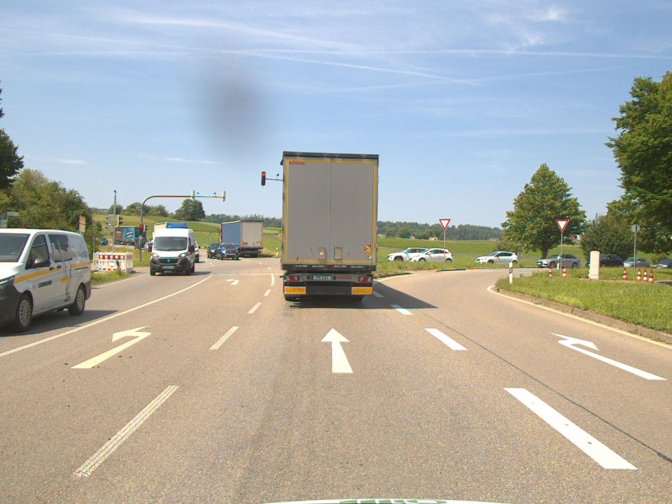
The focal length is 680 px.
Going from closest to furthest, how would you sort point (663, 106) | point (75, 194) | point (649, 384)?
point (649, 384)
point (663, 106)
point (75, 194)

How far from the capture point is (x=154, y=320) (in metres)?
14.5

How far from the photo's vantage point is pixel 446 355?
10.1 meters

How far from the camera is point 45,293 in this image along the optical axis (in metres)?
13.4

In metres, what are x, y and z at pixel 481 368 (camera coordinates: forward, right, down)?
(9.11, 1.96, 1.50)

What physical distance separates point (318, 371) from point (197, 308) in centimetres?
956

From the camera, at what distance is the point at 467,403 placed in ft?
22.9

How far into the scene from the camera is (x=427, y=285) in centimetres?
3056

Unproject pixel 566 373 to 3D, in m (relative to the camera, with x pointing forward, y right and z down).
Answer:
(8.83, 3.03, 1.52)

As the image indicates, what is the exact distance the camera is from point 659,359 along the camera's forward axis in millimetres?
10092

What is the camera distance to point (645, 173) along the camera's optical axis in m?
35.8

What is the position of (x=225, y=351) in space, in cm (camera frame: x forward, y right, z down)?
(1035, -168, 144)

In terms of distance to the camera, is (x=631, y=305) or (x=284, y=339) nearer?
(x=284, y=339)

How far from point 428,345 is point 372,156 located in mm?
7592

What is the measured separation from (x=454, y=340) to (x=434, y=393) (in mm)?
4422

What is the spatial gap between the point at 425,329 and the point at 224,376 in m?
6.19

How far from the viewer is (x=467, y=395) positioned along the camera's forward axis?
7413 mm

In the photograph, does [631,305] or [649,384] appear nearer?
[649,384]

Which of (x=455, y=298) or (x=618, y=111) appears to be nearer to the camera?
(x=455, y=298)

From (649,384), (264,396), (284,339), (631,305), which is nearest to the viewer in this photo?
(264,396)

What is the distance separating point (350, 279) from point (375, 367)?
9.00 m

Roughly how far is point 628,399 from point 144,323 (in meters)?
9.70

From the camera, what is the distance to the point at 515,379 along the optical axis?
8.42 metres
